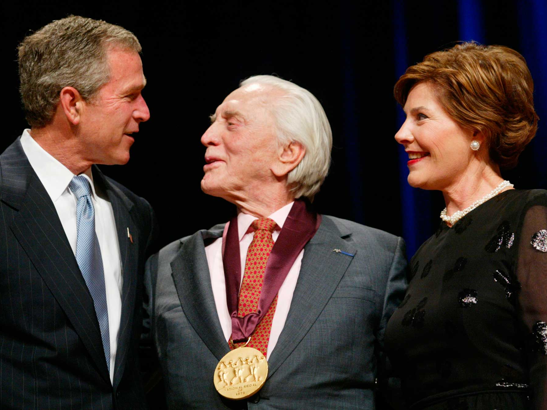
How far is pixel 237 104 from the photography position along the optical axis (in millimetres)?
5527

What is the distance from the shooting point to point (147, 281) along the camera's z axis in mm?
5291

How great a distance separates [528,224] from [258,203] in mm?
1824

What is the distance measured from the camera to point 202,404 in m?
4.51

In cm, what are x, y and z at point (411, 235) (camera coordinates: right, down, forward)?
(68, 15, 651)

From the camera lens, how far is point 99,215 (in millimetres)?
4974

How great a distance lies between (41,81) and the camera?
492 centimetres

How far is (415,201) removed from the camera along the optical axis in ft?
21.5

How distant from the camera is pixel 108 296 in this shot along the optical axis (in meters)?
4.67

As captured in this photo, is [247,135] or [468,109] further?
[247,135]

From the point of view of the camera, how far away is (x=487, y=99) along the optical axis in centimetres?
432

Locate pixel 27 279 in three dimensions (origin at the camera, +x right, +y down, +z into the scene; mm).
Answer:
(-789, 240, 4212)

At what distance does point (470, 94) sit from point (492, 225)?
503 mm

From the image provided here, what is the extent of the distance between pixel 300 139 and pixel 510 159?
1.20m

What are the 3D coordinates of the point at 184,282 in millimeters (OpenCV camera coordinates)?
(-338, 295, 5015)

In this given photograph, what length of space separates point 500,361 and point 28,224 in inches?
62.7

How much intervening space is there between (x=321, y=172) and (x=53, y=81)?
50.9 inches

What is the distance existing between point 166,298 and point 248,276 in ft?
1.09

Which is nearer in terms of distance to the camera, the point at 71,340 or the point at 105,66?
the point at 71,340

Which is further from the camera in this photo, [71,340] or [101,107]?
[101,107]

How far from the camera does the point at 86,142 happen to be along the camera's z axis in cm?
492
